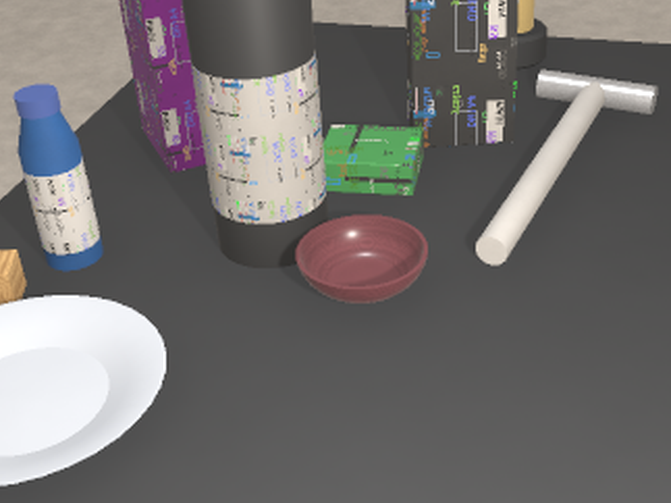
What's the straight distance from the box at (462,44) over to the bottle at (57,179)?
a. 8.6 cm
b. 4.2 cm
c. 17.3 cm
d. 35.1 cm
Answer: d. 35.1 cm
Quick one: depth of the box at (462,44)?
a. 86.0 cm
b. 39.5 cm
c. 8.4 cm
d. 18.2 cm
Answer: a. 86.0 cm
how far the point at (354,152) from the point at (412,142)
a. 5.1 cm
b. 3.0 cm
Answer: a. 5.1 cm
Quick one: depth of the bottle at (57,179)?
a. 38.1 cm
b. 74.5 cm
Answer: b. 74.5 cm
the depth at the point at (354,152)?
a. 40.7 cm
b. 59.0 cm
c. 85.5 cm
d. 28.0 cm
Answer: c. 85.5 cm
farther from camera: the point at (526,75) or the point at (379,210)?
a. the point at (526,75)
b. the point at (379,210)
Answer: a. the point at (526,75)
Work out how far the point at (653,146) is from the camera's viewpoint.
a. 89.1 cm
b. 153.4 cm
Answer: a. 89.1 cm
